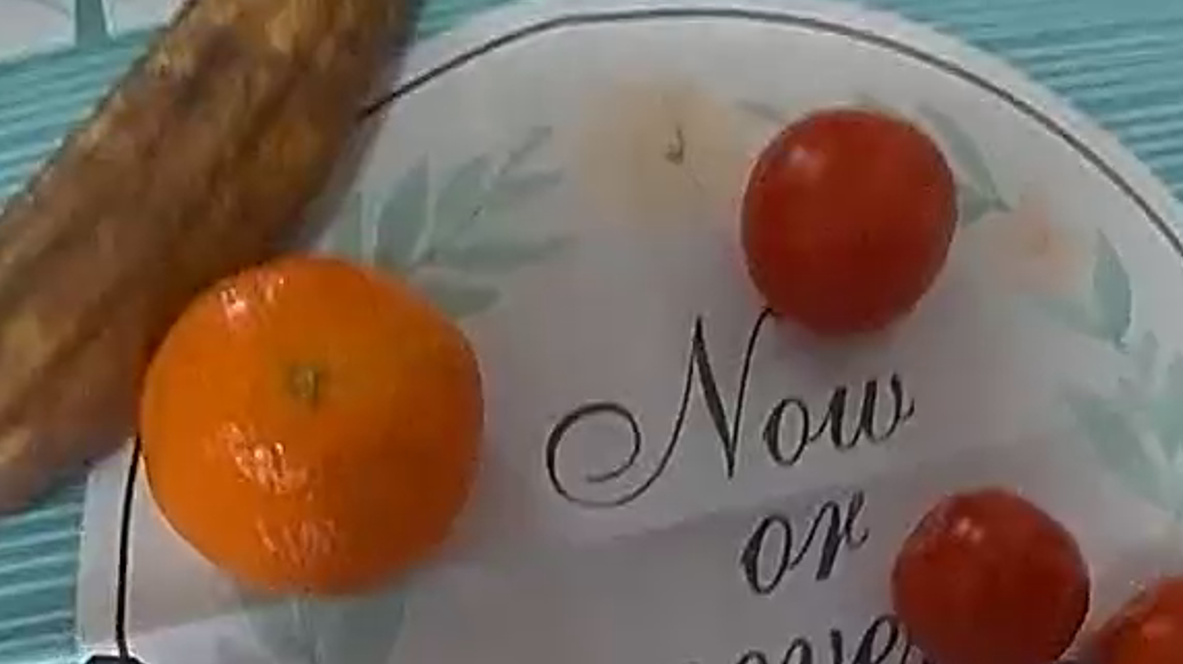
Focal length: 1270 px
Can you work out the 3D position of the browned banana relative to the camera? Please use x right, y down, z forward and give the numbers in centimetres.
Answer:
-5.9, -2.2, 17.0
With the camera at the origin and axes x right, y down, z forward, what are the coordinates of the tangerine in centimetres?
Answer:
-3.3, 1.0, 15.4
